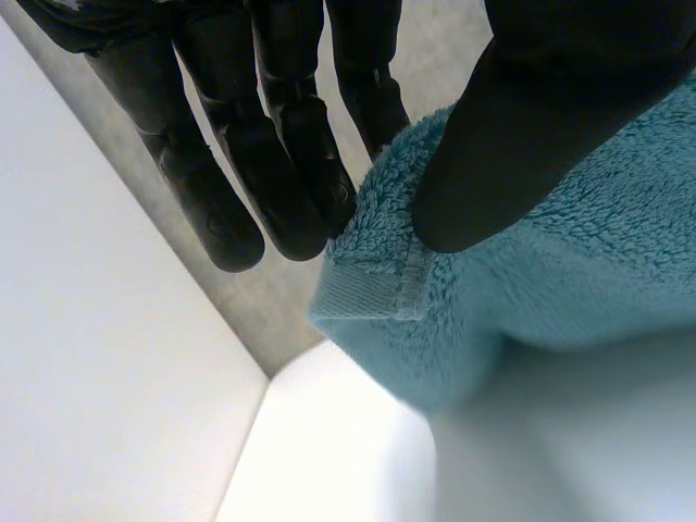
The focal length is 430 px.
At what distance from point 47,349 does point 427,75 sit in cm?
54.9

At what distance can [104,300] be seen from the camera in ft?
1.45

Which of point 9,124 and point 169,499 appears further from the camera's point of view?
point 9,124

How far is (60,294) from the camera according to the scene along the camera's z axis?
0.39m

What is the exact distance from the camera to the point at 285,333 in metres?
0.67

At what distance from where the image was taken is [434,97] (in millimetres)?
600

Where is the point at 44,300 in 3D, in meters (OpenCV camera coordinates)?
(-0.269, 0.032, 0.372)

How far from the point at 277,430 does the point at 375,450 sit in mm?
177

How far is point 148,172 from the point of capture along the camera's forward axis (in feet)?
2.05

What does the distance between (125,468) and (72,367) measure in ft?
0.32

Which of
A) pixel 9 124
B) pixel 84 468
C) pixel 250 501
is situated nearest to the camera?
pixel 84 468

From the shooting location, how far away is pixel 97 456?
0.33m

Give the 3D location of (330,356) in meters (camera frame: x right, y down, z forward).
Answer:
(-0.027, 0.129, 0.601)

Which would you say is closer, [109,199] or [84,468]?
[84,468]

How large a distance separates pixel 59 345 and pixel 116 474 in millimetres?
119

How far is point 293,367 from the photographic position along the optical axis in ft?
2.12

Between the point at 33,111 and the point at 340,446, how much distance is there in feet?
1.76

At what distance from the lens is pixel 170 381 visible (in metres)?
0.46

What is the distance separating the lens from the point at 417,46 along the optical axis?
0.59 metres

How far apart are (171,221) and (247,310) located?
17.6 centimetres

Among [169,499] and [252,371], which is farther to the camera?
[252,371]

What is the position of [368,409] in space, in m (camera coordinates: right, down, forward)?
(0.018, 0.139, 0.410)

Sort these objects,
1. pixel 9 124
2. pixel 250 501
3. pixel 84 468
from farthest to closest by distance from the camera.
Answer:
pixel 9 124, pixel 250 501, pixel 84 468
